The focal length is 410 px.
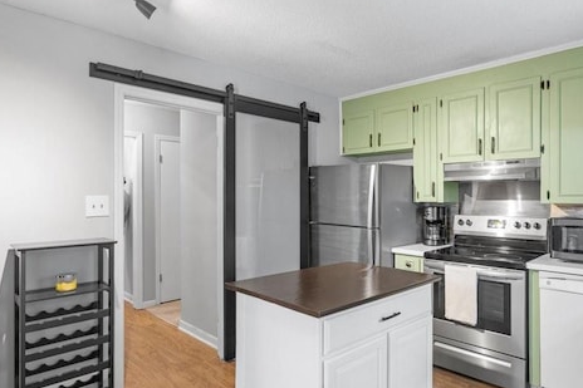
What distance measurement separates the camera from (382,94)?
3859 mm

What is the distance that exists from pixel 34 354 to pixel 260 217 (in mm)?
1815

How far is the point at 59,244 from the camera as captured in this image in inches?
93.4

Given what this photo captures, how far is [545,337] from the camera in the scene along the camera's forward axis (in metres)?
2.53

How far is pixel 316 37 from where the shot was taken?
268 centimetres

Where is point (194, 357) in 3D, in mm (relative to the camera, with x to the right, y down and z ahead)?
(-779, 1321, 3431)

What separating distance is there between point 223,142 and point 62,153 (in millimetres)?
1129

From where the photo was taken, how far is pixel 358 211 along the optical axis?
3433mm

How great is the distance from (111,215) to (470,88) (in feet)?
9.10

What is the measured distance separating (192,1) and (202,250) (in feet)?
7.60

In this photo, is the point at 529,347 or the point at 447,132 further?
the point at 447,132

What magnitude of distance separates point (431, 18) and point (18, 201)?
2.54m

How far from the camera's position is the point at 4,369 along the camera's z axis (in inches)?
93.6

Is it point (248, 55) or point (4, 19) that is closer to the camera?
point (4, 19)

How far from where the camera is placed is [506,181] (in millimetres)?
3198

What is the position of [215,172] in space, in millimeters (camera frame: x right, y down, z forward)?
(-667, -191, 3758)

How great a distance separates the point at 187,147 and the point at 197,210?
2.09 feet

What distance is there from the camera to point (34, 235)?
247 cm

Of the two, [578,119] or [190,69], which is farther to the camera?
[190,69]

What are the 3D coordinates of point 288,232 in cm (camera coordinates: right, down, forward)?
(-2, 35, 378)

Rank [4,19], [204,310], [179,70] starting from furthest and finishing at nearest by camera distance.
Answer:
[204,310] → [179,70] → [4,19]

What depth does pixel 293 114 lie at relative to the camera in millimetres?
3806

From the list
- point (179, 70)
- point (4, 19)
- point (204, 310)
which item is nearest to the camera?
point (4, 19)
